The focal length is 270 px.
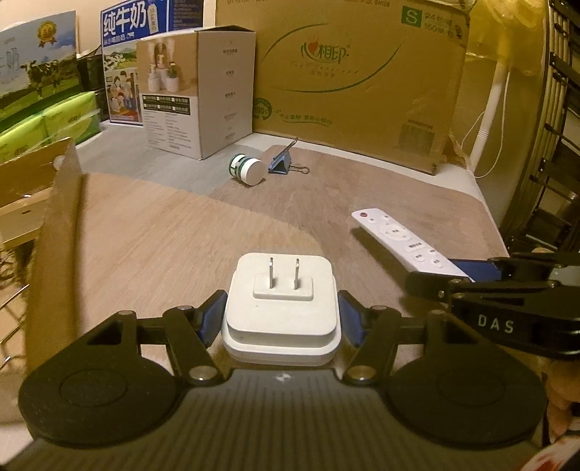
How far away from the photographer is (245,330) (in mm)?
114

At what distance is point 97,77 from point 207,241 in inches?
21.59

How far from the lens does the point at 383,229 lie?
0.224 meters

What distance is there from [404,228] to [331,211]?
84 millimetres

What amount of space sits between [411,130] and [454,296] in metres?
0.313

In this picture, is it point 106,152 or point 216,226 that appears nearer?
point 216,226

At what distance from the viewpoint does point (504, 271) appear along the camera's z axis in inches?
5.97

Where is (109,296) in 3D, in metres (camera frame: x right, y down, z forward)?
(-0.136, 0.053, 0.175)

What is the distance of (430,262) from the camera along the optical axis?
0.607ft

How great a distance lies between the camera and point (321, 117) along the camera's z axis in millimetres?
394

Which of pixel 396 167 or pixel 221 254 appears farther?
pixel 396 167

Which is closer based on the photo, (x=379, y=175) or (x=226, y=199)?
(x=226, y=199)

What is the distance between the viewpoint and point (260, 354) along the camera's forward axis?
11.7cm

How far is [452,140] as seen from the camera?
1.739ft

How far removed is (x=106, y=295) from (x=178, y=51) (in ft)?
0.942

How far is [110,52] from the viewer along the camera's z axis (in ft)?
1.238

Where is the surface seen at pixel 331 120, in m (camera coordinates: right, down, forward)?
(0.076, -0.168, 0.390)

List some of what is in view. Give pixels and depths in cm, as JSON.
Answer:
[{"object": "brown mat", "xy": [163, 232], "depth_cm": 23.9}, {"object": "blue binder clip", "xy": [285, 165], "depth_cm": 33.1}, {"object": "small white-capped jar", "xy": [247, 169], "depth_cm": 29.1}, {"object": "white fan pole", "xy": [489, 109], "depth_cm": 58.9}, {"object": "big cardboard box", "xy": [359, 80], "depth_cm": 33.5}, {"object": "white product box", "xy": [198, 91], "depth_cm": 29.2}]
